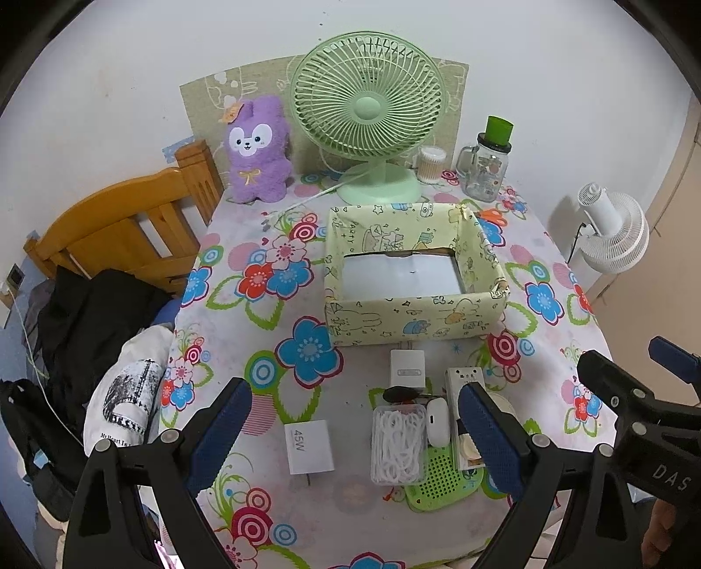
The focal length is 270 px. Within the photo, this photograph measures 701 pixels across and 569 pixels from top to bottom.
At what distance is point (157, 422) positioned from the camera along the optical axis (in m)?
0.406

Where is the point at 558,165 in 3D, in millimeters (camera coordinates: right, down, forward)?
(610, -417, 544)

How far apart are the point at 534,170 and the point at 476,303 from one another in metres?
0.635

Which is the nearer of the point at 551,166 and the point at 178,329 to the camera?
the point at 178,329

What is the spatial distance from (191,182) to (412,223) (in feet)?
1.610

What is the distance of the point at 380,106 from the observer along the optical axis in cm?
27.5

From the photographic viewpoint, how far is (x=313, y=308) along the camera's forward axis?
14.32 inches

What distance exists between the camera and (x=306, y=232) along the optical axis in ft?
1.481

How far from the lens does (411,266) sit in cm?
39.1

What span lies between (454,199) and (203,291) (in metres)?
0.510

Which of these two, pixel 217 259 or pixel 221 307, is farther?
pixel 217 259

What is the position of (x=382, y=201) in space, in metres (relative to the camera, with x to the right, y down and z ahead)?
(0.055, -0.194, 0.474)

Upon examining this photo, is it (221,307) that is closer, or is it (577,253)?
(221,307)

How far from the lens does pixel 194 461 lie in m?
0.060

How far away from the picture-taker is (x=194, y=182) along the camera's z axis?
0.481 metres

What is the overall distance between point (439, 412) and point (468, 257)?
20.6cm

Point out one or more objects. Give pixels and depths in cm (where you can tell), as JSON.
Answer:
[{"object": "purple plush", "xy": [259, 149], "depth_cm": 42.0}, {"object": "open pale-green cartoon box", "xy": [416, 317], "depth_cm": 27.2}, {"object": "wooden chair", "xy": [118, 237]}, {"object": "white plug adapter", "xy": [408, 370], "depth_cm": 29.0}, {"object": "green fan", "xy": [368, 110], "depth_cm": 28.1}]

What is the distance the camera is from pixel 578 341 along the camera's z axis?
1.044 feet
